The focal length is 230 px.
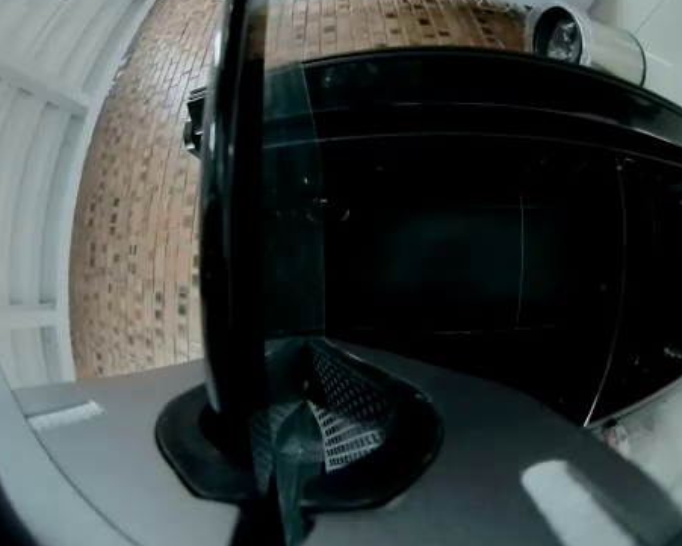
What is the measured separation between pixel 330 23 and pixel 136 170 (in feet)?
3.38

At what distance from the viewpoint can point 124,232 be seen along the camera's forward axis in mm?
704

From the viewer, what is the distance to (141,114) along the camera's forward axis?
0.68 m

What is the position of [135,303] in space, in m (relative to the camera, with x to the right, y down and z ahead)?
(-0.810, 0.157, 0.706)

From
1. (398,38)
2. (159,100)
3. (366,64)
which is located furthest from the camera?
(159,100)

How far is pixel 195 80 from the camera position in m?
0.64

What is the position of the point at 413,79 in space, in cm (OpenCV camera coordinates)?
(5.8, -13.4, 12.7)

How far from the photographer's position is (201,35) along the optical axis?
625 mm

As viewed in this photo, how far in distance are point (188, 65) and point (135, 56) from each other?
28.60 inches

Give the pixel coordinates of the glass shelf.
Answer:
(238,147)

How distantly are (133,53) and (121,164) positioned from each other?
0.98 metres

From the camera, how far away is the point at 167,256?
0.68m

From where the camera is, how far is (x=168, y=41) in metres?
0.65

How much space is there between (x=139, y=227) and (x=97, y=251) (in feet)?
1.24

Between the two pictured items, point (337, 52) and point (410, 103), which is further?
point (337, 52)

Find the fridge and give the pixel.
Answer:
[499, 224]

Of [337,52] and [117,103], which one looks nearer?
[337,52]

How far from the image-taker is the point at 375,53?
0.388ft

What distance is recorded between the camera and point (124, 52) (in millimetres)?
698
